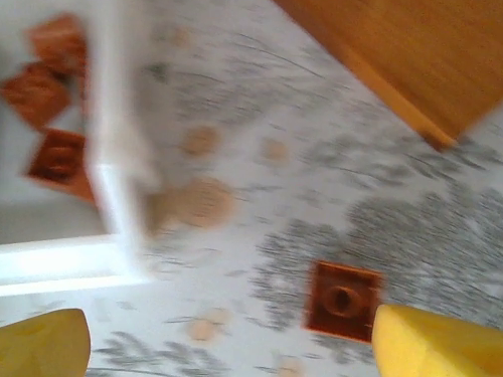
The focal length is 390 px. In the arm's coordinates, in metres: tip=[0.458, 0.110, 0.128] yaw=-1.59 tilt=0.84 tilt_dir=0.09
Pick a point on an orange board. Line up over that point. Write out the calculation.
Orange board: at (404, 27)
Going straight down, the gripper lands at: (258, 333)
Gap right in the picture ≈ 0.095 m
Gap up in the picture ≈ 0.165 m
Picture right, in the arm's axes = (cos(yaw), sin(yaw)) = (cos(-1.59), sin(-1.59)) = (-0.019, -1.000)
Picture up, in the arm's axes = (-sin(yaw), cos(yaw)) = (1.000, -0.019)
Move = gap right · picture right + gap up · picture up = 0.095 · (-0.019, -1.000) + 0.165 · (1.000, -0.019) = (0.163, -0.098) m
Goal = tip + move = (0.458, 0.110) + (0.163, -0.098) = (0.621, 0.012) m
Distance to move = √(0.163² + (-0.098)²) = 0.190 m
Lined up already (within 0.02 m)? 0.190 ≥ 0.02, so no
